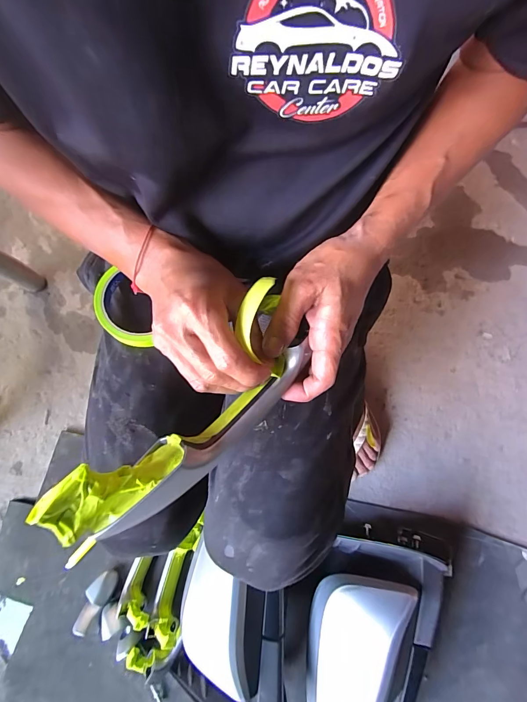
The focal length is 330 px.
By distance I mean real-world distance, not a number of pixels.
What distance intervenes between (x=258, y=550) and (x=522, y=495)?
633mm

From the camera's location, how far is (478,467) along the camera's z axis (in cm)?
65.4

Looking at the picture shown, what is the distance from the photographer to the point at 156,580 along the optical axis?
1.961ft

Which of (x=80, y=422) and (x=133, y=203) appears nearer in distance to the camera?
(x=133, y=203)

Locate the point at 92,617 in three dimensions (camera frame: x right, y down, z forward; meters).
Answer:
(-0.304, 0.472, 0.592)

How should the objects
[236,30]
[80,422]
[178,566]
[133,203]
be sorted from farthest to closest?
1. [80,422]
2. [178,566]
3. [133,203]
4. [236,30]

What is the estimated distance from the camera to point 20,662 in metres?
0.586

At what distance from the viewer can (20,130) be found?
0.874 ft

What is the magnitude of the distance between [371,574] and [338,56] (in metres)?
0.625

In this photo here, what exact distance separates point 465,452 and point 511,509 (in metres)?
0.125

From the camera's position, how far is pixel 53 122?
20.4cm

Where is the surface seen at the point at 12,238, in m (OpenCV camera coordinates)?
(-0.608, -0.272, 0.807)

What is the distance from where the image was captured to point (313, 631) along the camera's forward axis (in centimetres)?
51.4

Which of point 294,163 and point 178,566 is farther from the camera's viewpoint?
point 178,566

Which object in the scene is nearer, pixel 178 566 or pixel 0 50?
pixel 0 50

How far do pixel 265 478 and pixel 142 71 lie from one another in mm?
280

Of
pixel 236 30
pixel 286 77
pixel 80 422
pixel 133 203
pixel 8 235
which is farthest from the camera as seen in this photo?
pixel 8 235

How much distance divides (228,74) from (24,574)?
845 millimetres

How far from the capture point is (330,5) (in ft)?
0.518

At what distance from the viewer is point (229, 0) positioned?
0.498 ft

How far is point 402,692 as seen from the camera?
0.463 meters

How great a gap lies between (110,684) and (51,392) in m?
0.539

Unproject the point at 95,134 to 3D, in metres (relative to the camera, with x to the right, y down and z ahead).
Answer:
(-0.098, -0.126, 0.195)
